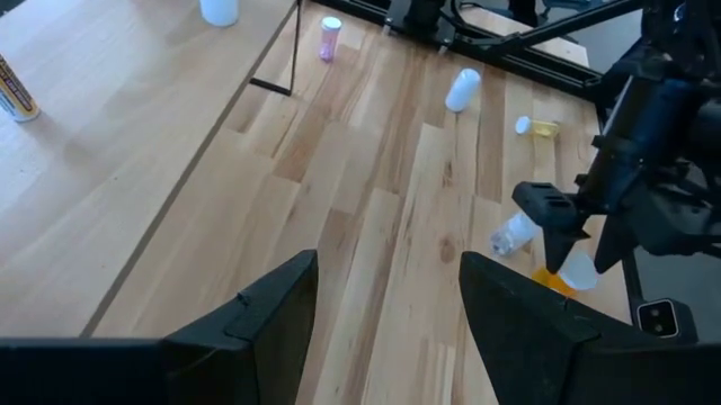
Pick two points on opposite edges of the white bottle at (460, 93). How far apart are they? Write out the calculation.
True size ~ 6.8 cm
Opposite edges: (452, 110), (474, 69)
Size in pixels = sqrt((474 - 452)**2 + (110 - 69)**2) = 47 px
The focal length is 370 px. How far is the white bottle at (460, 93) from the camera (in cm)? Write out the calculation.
Distance = focal length * true size / size in pixels = 370 * 6.8 / 47 = 53.5 cm
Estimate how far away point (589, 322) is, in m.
0.07
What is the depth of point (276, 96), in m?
0.52
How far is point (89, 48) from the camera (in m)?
0.30
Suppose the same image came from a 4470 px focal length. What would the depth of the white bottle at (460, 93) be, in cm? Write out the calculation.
Distance = focal length * true size / size in pixels = 4470 * 6.8 / 47 = 646.7 cm
